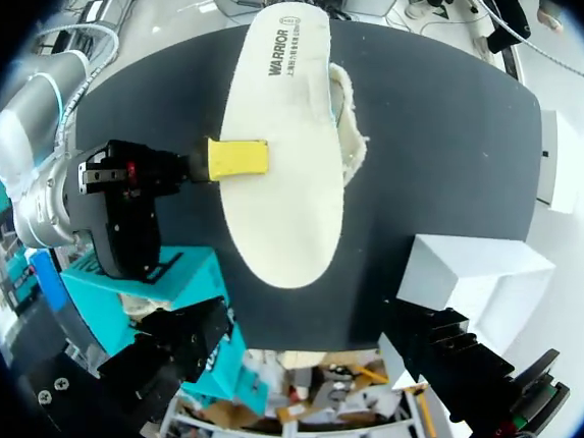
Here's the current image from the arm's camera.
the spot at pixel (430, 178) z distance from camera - 31 centimetres
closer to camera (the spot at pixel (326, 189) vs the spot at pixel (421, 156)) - the spot at pixel (326, 189)
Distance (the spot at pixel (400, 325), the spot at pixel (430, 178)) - 32 centimetres
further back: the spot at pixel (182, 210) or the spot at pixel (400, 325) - the spot at pixel (182, 210)
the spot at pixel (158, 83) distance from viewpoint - 26 centimetres
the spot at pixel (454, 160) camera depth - 29 centimetres
